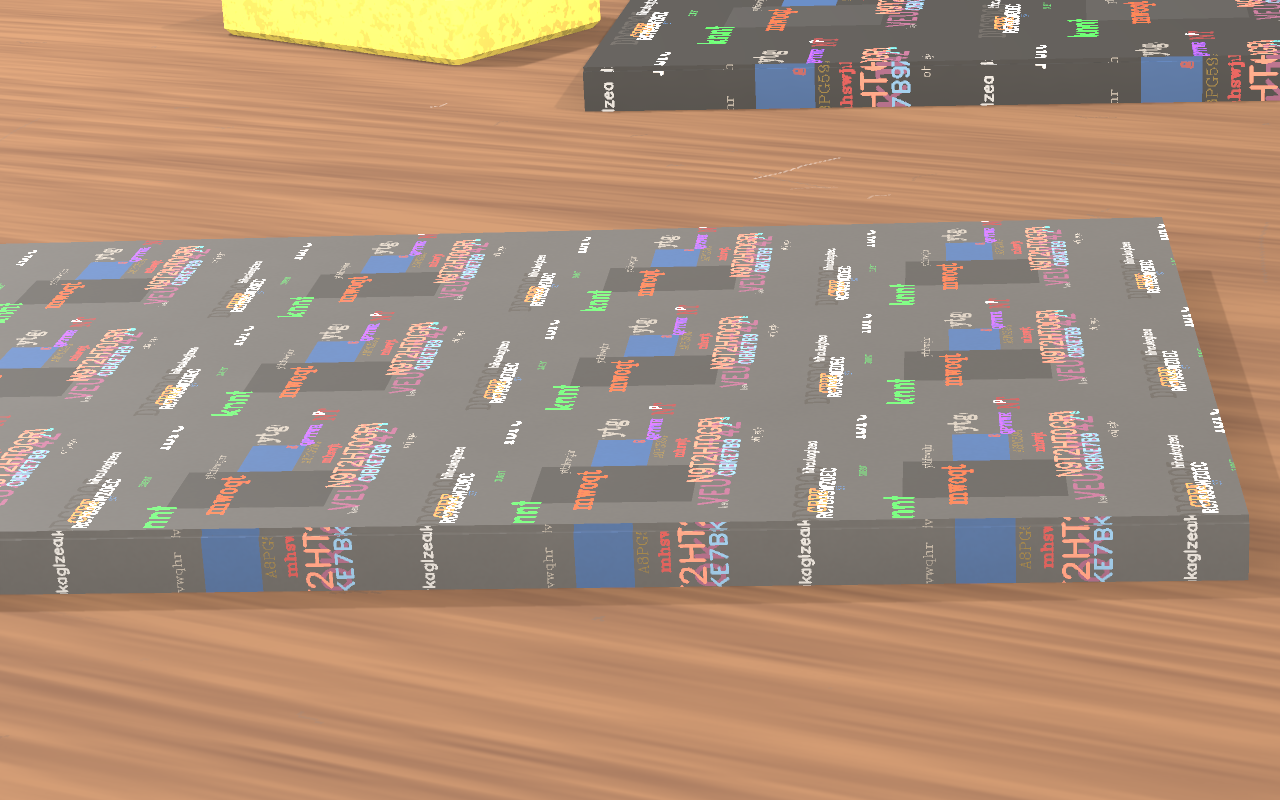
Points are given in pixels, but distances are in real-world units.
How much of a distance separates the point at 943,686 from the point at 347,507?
99 mm

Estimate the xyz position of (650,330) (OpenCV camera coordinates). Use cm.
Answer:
(0.2, -1.2, 52.7)

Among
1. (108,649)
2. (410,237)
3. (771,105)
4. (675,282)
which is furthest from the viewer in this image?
(771,105)

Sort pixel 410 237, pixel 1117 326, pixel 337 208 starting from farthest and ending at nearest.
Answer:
pixel 337 208 > pixel 410 237 > pixel 1117 326

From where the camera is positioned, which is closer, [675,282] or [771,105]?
[675,282]

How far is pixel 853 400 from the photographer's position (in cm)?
48.5

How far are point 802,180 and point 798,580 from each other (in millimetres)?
235

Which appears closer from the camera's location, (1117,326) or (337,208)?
(1117,326)

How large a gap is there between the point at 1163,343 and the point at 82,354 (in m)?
0.186

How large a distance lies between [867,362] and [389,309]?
94 mm

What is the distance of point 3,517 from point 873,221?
230 mm

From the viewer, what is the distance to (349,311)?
0.546 m

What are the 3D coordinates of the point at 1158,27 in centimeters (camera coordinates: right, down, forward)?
(12.7, -9.1, 74.2)

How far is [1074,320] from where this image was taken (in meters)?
0.520

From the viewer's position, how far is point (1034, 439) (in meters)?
0.463

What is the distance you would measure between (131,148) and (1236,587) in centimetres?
36.4

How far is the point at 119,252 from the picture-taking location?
592mm

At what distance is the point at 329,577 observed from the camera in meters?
0.443

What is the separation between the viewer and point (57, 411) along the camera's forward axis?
499 mm

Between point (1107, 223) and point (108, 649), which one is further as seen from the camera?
point (1107, 223)

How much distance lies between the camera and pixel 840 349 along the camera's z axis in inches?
20.12

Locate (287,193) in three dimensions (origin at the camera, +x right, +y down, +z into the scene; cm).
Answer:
(-7.8, -4.6, 67.0)

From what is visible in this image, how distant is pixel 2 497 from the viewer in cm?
46.1
